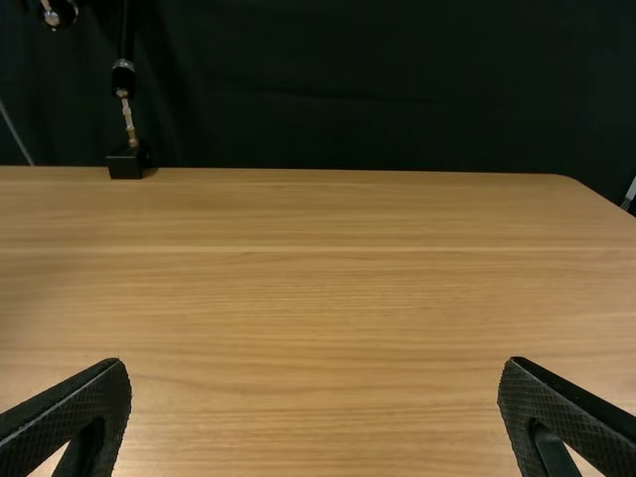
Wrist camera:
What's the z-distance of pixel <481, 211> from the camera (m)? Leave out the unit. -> 0.515
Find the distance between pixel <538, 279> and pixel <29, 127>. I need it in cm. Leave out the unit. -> 80.3
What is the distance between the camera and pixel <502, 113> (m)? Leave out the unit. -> 0.683
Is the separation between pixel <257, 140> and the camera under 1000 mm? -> yes
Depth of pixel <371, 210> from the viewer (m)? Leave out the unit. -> 0.504
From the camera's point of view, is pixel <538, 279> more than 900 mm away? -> no
